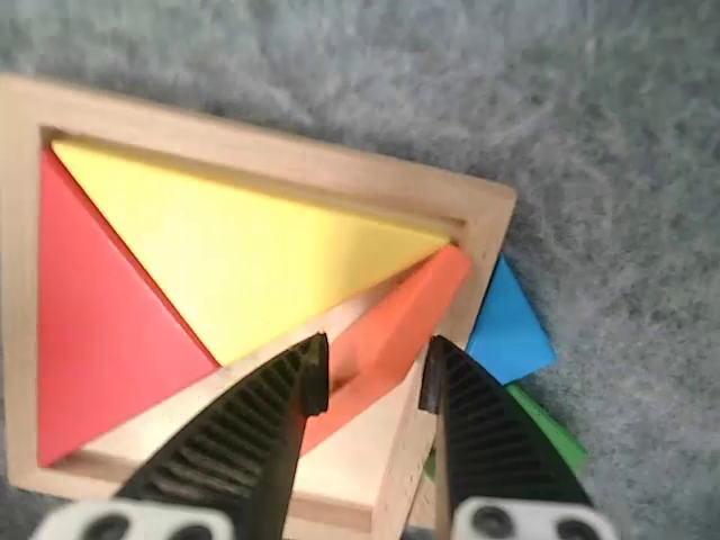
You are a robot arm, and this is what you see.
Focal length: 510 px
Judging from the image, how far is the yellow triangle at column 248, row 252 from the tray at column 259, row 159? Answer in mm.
around 24 mm
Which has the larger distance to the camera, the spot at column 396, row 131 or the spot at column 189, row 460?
the spot at column 396, row 131
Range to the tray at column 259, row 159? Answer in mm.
around 123 mm
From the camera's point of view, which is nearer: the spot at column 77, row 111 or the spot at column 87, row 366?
the spot at column 77, row 111
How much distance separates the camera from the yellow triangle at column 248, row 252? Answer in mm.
around 130 mm
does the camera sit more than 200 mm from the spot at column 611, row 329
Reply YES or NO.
NO
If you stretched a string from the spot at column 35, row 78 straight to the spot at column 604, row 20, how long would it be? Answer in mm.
around 136 mm
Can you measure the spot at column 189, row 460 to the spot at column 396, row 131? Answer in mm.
around 87 mm
